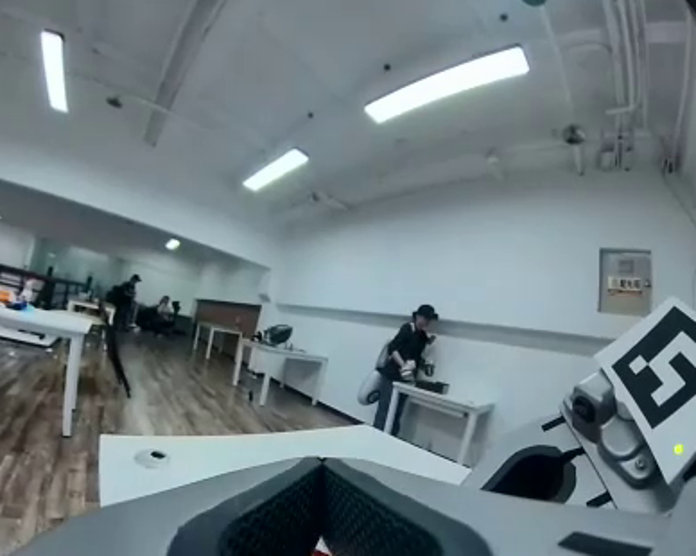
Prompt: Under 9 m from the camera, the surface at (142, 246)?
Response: yep

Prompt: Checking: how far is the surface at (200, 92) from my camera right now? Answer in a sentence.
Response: Along the camera's viewing axis, the surface at (200, 92) is 2.6 m out.

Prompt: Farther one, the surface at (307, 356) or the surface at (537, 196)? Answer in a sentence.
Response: In this photo, of the surface at (307, 356) and the surface at (537, 196), the more distant one is the surface at (307, 356).

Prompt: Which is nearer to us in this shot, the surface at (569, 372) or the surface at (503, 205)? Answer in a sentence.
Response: Of the surface at (569, 372) and the surface at (503, 205), the camera is closer to the surface at (569, 372).

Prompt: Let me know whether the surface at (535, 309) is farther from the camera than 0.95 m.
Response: yep

